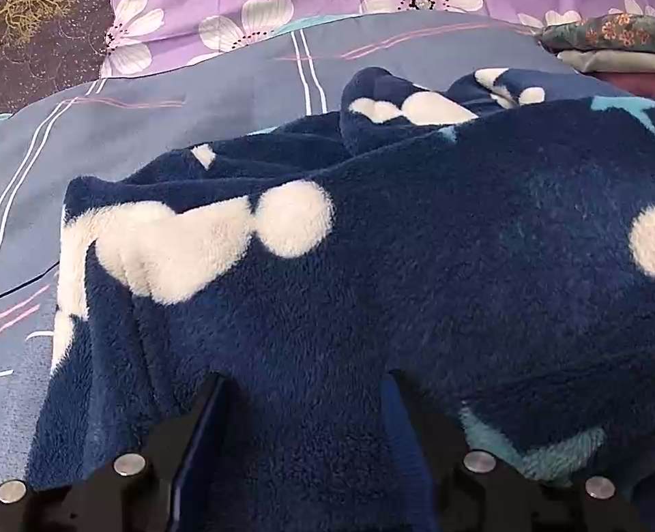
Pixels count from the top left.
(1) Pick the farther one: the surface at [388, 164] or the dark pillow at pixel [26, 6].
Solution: the dark pillow at pixel [26, 6]
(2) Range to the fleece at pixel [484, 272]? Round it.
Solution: 11 cm
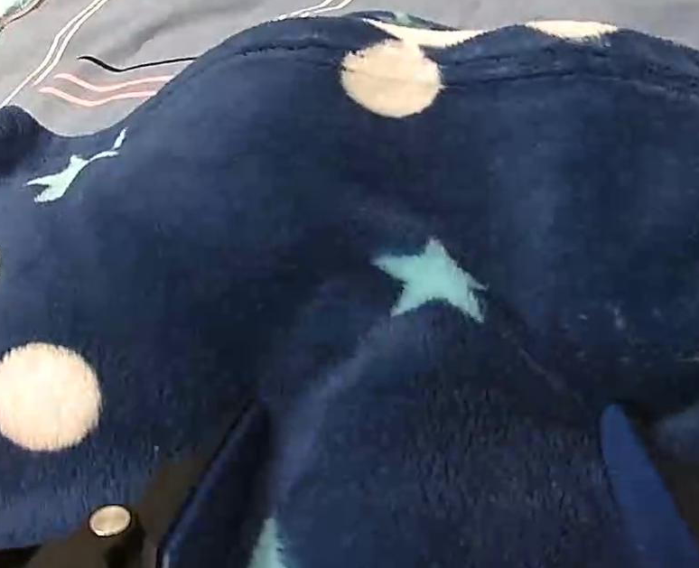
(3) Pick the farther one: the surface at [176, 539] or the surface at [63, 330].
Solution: the surface at [63, 330]
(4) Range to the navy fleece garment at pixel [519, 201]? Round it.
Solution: 13 cm
